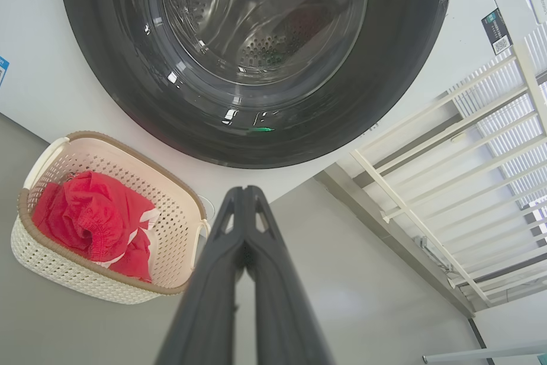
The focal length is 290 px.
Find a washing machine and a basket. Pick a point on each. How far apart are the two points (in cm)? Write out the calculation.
Washing machine: at (227, 51), depth ≈ 46.5 cm
Basket: at (84, 151), depth ≈ 49.7 cm
Offset in the image plane ≈ 30.0 cm
Depth offset = 49.7 - 46.5 = 3.2 cm
Straight-line distance = sqrt(offset in the image plane^2 + depth offset^2) = sqrt(30.0^2 + 3.2^2) = 30.2 cm
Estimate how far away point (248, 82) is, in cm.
47.8
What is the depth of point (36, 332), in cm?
37.5
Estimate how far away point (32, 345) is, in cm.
36.4
